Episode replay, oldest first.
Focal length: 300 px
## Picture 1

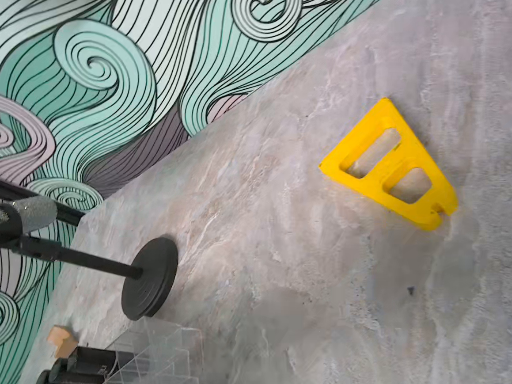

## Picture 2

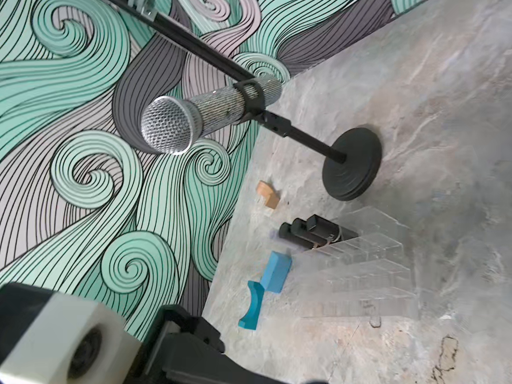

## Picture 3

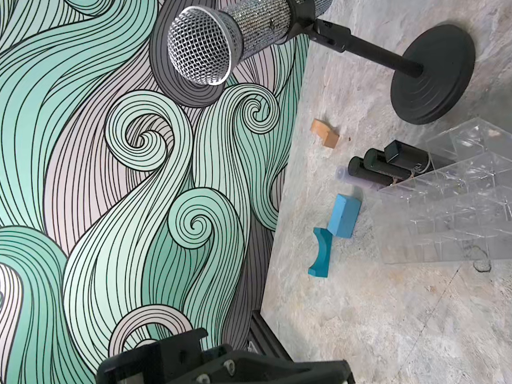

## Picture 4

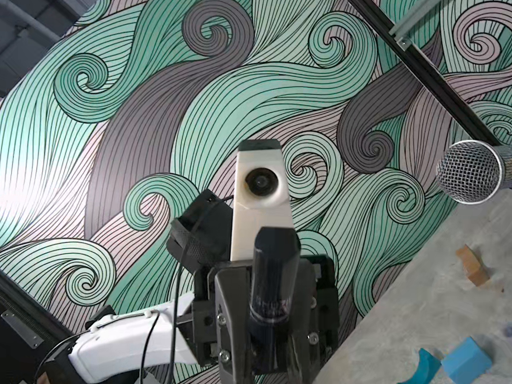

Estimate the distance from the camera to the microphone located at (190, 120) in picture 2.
About 27.6 cm.
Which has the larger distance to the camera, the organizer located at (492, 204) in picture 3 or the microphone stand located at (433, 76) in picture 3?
The microphone stand.
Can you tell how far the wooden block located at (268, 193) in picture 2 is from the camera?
About 60.6 cm.
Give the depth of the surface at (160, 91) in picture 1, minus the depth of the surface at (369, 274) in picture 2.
16.1 cm.
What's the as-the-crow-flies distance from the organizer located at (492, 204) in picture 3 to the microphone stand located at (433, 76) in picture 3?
About 15.0 cm.
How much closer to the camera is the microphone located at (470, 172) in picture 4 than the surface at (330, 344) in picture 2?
14.5 cm.
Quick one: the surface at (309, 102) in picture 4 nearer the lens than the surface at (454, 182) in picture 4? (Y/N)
N.
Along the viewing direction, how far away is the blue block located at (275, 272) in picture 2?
About 49.7 cm.
